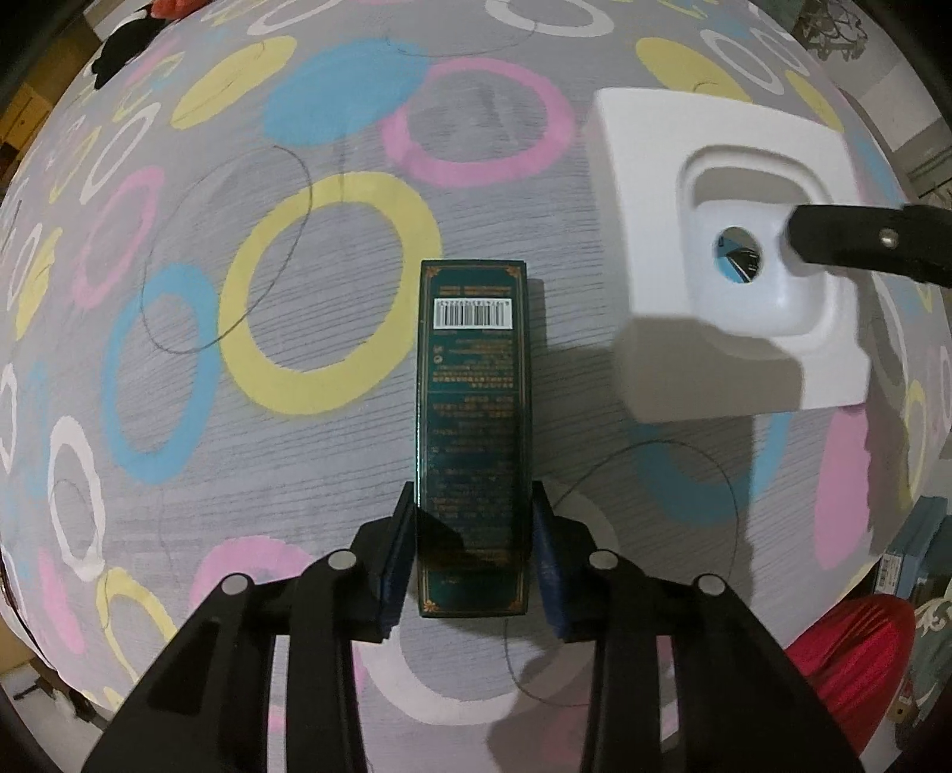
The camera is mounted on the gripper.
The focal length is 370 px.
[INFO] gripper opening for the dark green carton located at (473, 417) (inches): 1.4
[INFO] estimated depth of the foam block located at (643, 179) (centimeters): 7.3
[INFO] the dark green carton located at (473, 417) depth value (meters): 0.109
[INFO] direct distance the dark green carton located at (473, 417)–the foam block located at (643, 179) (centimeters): 8.3
